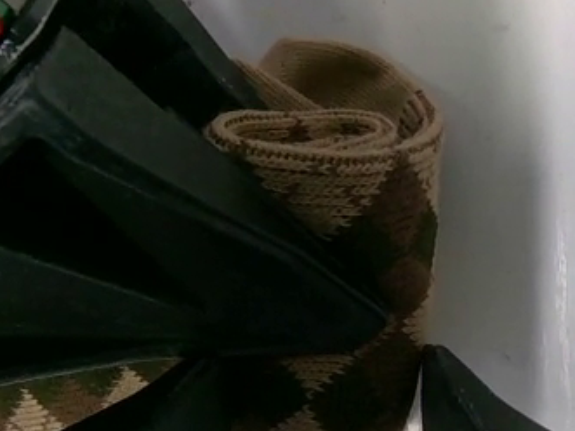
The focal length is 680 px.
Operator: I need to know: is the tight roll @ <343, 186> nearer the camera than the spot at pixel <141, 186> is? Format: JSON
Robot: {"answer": false}
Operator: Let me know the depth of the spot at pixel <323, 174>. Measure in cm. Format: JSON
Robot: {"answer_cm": 11.6}
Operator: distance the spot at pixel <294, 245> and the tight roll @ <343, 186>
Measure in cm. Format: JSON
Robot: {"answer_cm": 1.4}
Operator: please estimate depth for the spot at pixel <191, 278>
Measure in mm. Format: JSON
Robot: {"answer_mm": 114}
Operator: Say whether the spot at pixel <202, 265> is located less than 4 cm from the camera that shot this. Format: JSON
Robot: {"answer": false}
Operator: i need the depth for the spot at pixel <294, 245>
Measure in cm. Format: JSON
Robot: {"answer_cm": 11.3}
